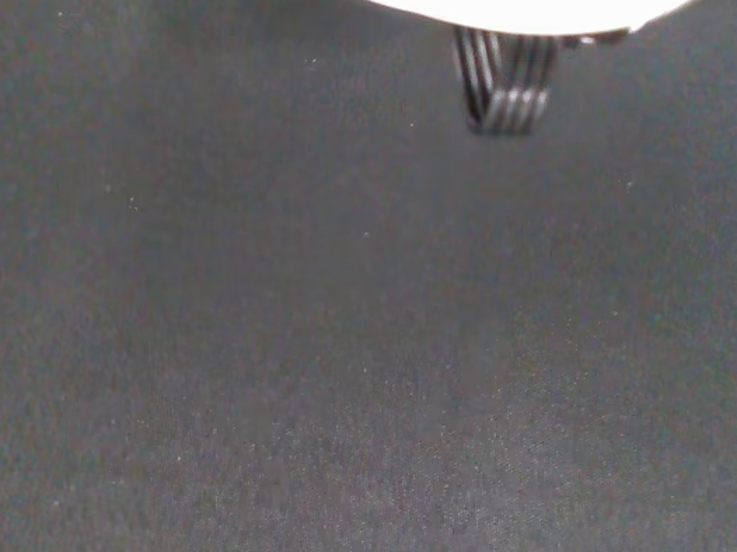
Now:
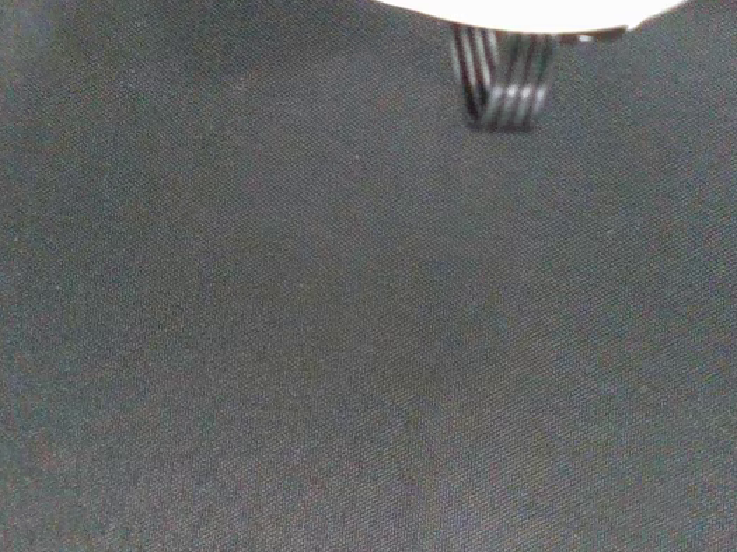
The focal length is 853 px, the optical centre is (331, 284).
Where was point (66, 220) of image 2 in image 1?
[172, 183]
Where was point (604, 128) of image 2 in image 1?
[624, 96]
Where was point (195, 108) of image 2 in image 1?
[276, 87]
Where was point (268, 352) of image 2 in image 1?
[339, 289]
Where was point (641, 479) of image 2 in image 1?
[653, 392]
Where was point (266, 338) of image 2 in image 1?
[338, 278]
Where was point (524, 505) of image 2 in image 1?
[555, 413]
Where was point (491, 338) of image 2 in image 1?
[526, 276]
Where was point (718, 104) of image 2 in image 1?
[723, 73]
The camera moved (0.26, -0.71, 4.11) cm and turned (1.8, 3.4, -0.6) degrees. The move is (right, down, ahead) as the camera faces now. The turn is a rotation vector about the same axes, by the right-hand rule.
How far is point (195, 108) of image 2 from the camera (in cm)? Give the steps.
Match in image 1: (276, 87)
Lens distortion: small
Without the rotation = (276, 87) rotated by (-1.8, -3.4, 0.6) degrees = (227, 113)
Parallax in x = 227 − 195 = 32 px
Pixels from centre = 227 − 331 = -104 px
Depth = (focal length × move right − pixels from centre × move ahead) / parallax = (853 × 0.26 − (-104) × 4.11) / 32 = (221.78 − (-427.44)) / 32 = 649.22 / 32 = 20.3 cm
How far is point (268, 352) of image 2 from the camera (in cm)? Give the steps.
Match in image 1: (339, 289)
Lens distortion: small
Without the rotation = (339, 289) rotated by (-1.8, -3.4, 0.6) degrees = (288, 316)
Parallax in y = 316 − 352 = -36 px
Pixels from centre = 316 − 284 = 32 px
Depth = (focal length × move down − pixels from centre × move ahead) / parallax = (853 × (-0.71) − 32 × 4.11) / (-36) = (-605.63 − 131.52) / (-36) = -737.15 / (-36) = 20.5 cm
